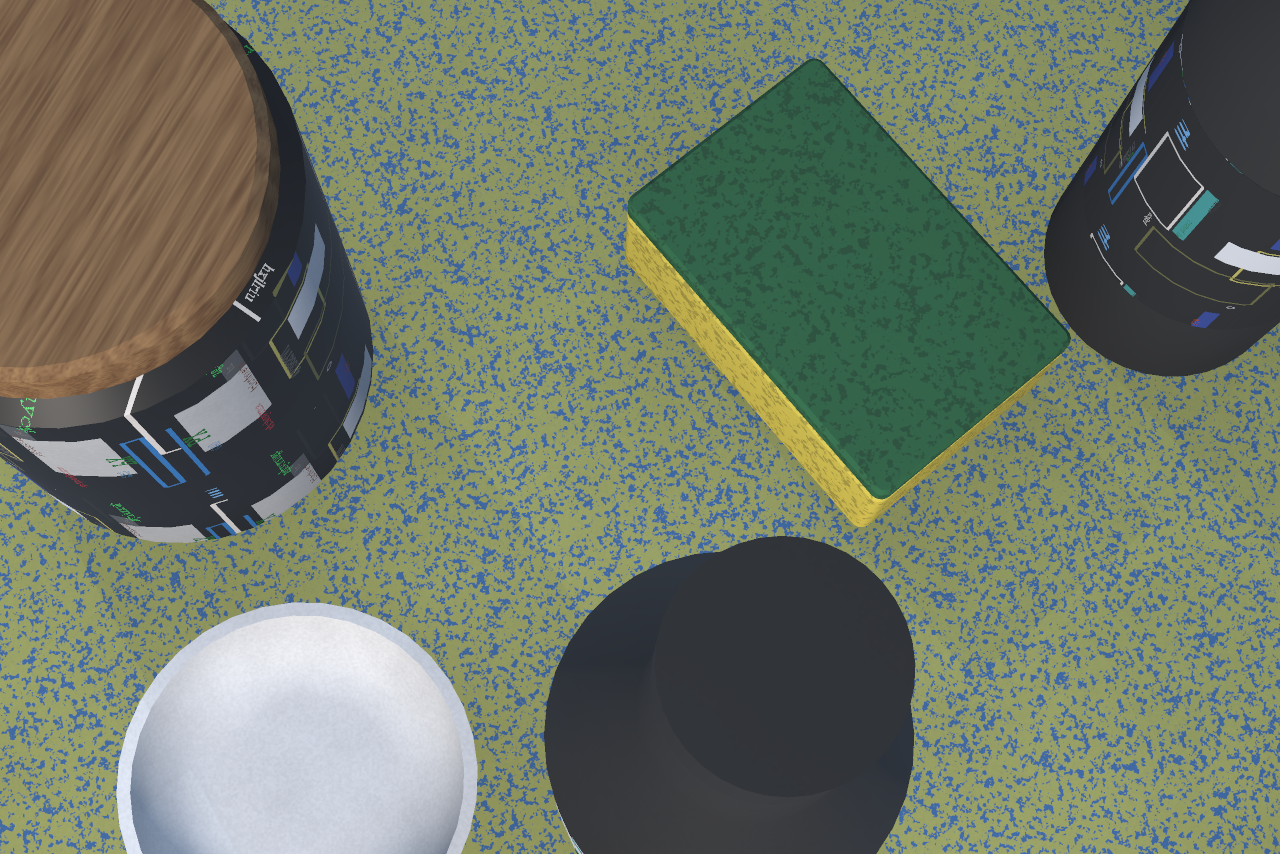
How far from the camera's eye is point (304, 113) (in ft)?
1.583

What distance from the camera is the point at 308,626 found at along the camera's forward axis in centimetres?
43.7

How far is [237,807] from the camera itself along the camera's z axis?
43.7 centimetres

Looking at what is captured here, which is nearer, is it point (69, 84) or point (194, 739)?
point (69, 84)

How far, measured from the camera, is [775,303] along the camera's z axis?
1.417 ft

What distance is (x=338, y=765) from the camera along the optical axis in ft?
1.443

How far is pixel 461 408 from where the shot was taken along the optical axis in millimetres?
465

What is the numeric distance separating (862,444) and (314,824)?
15.1 centimetres

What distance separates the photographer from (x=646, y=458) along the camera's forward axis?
0.463 metres

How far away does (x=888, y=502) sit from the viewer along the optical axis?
0.441 meters

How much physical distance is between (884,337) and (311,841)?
0.173 m

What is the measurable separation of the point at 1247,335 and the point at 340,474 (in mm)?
215

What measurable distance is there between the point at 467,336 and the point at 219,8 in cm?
10.8

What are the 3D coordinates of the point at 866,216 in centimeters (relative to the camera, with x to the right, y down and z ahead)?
(5.2, -4.8, 43.7)

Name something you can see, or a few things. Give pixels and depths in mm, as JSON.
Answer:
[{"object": "bowl", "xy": [298, 743], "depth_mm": 441}, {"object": "sponge", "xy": [839, 290], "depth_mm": 433}]

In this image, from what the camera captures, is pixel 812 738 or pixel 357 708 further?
pixel 357 708

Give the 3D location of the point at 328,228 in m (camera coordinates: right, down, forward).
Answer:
(-0.063, -0.040, 0.386)

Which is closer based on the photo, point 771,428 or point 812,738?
point 812,738
